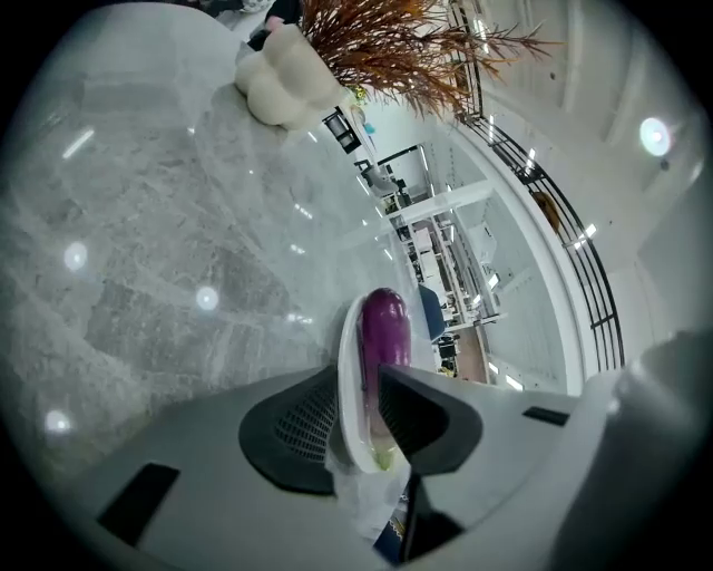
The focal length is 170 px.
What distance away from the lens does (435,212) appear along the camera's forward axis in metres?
2.686

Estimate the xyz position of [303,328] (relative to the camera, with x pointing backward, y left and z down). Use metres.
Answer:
(-0.115, 0.039, 0.032)

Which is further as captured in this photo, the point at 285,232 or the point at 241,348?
the point at 285,232

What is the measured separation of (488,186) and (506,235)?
3.726 feet

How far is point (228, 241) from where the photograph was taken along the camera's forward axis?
80 millimetres

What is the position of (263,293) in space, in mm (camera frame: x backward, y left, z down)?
(-94, 57, 6)

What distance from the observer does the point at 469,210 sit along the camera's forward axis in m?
4.068

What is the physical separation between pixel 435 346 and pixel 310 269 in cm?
505.0

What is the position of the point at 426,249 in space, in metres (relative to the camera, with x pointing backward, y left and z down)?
(-2.595, -1.093, -0.551)

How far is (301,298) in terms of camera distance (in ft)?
0.399

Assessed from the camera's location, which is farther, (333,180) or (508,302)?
(508,302)

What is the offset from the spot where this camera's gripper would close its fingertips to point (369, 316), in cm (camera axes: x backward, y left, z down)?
(-4.9, -0.2, -2.2)

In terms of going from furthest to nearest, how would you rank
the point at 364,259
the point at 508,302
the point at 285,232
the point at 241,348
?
the point at 508,302
the point at 364,259
the point at 285,232
the point at 241,348

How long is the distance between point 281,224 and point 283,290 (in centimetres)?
5.3

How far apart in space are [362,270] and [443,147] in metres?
5.911

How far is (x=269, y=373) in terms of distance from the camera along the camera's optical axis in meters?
0.079

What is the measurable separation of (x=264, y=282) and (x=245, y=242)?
0.090ft

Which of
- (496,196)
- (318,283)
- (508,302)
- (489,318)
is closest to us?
(318,283)

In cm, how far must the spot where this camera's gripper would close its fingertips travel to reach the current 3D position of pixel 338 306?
6.8

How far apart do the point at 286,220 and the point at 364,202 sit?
29.5cm

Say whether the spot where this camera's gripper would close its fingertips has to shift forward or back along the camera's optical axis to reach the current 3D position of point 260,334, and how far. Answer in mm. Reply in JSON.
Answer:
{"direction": "back", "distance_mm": 26}

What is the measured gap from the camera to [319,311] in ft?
0.444

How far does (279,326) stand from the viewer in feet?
0.320

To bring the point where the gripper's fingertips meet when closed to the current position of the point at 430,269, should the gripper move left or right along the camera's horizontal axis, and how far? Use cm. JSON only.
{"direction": "right", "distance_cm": 112.3}

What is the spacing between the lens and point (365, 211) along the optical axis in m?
0.359

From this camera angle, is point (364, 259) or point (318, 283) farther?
point (364, 259)

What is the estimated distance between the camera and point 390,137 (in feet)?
13.844
